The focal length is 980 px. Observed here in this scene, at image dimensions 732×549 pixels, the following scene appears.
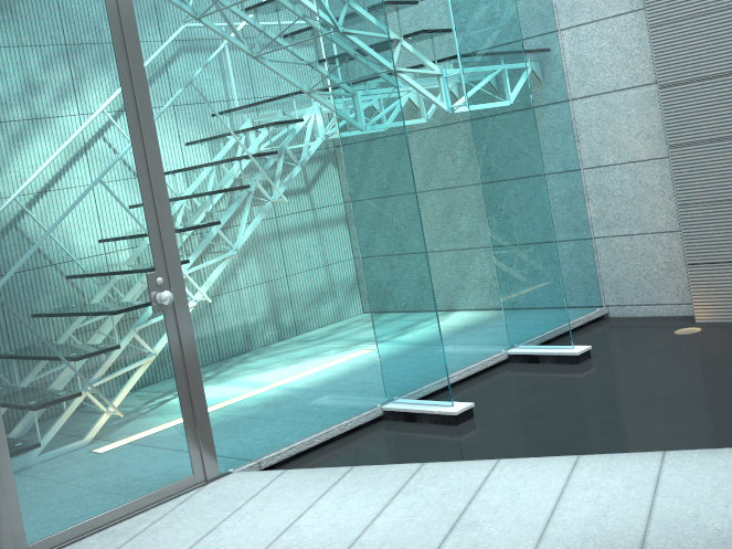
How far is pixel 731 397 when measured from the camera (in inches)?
149

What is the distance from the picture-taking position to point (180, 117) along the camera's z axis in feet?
12.0

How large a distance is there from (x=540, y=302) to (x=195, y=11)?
7.26 ft

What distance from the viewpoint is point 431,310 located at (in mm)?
4090

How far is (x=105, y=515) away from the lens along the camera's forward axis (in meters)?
3.38

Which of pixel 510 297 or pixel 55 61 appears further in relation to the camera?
pixel 510 297

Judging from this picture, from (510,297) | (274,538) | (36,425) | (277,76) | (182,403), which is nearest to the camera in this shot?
(274,538)

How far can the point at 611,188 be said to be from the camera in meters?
5.52

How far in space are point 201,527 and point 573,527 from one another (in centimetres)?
121

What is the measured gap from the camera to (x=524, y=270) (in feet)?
16.0

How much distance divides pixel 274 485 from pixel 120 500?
53 cm

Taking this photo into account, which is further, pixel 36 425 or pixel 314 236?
pixel 314 236

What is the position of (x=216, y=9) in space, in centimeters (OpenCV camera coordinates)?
(-59, -104, 380)

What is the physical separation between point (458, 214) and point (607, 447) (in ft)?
5.47

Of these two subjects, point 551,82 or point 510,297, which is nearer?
point 510,297

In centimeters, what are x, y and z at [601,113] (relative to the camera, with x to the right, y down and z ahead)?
(132, -91, 546)

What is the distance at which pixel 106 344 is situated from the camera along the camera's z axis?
11.2ft

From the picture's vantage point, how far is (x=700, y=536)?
2.49m

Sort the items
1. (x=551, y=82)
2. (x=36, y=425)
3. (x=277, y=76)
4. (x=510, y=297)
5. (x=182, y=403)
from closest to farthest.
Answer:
(x=36, y=425) → (x=182, y=403) → (x=277, y=76) → (x=510, y=297) → (x=551, y=82)

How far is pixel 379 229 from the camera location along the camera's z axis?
4.20 metres

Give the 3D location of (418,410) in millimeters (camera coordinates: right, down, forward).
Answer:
(223, 569, 4170)

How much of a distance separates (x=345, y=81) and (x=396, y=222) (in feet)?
2.13

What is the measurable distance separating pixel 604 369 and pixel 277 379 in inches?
61.5
